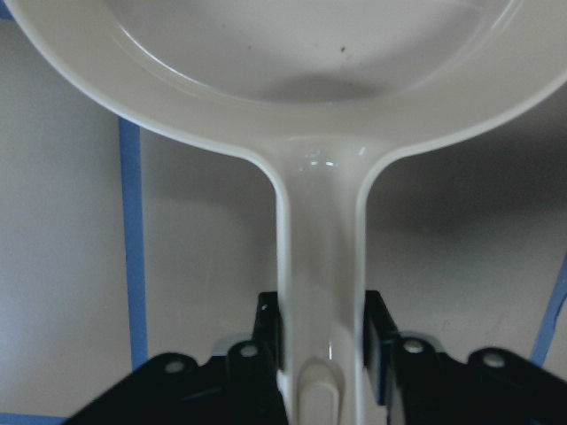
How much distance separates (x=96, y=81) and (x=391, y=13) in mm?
123

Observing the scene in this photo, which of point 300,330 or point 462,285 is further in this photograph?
point 462,285

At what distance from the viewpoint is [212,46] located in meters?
0.184

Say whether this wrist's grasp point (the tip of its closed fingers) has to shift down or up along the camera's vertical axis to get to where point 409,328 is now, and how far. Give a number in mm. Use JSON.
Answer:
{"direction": "down", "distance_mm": 29}

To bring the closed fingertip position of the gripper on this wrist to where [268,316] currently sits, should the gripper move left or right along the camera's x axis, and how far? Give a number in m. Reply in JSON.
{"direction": "left", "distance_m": 0.018}

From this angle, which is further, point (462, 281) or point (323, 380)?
point (462, 281)

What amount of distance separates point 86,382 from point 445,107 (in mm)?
248

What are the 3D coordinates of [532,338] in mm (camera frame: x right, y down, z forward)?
(140, 74, 240)

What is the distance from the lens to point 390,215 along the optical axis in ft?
0.705

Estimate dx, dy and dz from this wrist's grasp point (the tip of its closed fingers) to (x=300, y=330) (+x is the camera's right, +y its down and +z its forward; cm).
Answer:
(-0.8, 0.5, -0.7)

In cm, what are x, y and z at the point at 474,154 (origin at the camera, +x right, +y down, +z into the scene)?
(9.1, -2.8, 20.5)

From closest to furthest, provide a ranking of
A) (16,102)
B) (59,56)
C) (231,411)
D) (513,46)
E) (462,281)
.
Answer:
(231,411), (59,56), (513,46), (16,102), (462,281)

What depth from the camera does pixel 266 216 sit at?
0.214m

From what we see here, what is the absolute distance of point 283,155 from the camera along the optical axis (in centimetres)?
15.3

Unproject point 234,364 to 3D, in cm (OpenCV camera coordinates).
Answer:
(-1.4, 3.8, 10.3)

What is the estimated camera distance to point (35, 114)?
197 millimetres

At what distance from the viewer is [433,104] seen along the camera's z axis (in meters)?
0.171

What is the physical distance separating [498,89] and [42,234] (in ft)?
0.737

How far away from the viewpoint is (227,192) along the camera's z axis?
0.210 meters

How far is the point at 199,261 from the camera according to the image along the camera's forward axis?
0.223m

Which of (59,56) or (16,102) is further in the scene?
(16,102)

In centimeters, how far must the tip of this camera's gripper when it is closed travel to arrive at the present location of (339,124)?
7.6

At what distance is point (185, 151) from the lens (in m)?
0.204

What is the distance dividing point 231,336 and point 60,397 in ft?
0.379

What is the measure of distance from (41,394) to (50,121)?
0.549 ft

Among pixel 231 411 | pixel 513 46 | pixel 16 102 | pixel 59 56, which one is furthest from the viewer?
pixel 16 102

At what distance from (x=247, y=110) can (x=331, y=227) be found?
0.239 feet
